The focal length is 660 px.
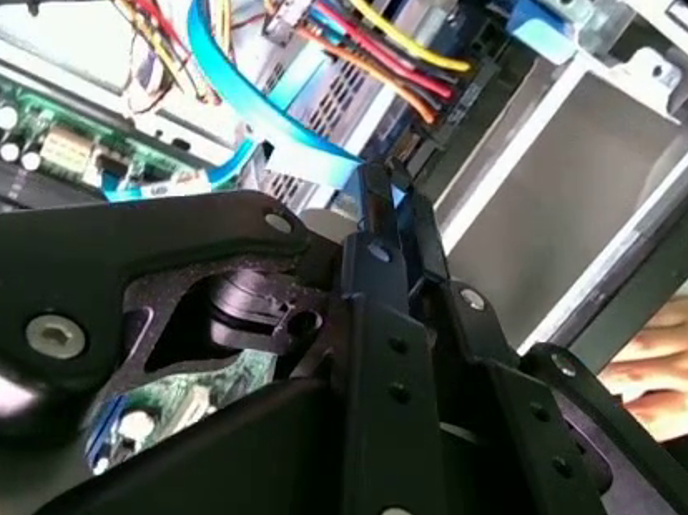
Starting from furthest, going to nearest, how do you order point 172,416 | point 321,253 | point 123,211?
point 172,416
point 321,253
point 123,211

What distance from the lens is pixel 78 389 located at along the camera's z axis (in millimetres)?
67

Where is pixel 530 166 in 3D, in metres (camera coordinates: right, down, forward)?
(0.078, -0.038, 0.275)

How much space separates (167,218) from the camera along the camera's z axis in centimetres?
9.8

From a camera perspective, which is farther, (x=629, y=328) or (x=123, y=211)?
(x=629, y=328)

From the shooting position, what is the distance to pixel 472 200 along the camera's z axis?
191mm

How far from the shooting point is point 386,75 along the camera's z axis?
16.5 cm

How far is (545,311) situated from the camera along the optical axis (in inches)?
8.14

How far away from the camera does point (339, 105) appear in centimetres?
20.5

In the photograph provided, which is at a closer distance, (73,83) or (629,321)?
(629,321)

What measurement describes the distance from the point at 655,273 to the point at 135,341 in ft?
0.519

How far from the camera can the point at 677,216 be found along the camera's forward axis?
187 mm

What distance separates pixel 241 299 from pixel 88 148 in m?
0.217

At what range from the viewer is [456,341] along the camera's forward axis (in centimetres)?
11.3

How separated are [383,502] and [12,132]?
0.277 meters

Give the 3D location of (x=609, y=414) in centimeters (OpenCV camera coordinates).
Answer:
(4.5, 2.7, 11.2)

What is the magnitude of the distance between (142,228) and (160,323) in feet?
0.047

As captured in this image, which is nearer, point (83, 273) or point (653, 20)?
point (83, 273)

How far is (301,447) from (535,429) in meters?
0.033

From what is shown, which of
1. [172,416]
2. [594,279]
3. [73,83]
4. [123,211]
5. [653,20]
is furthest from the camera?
[172,416]

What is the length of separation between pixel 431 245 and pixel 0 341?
93 mm

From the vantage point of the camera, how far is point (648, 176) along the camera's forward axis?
8.01 inches

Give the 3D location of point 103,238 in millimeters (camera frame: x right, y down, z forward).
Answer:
(-32, -3, 87)
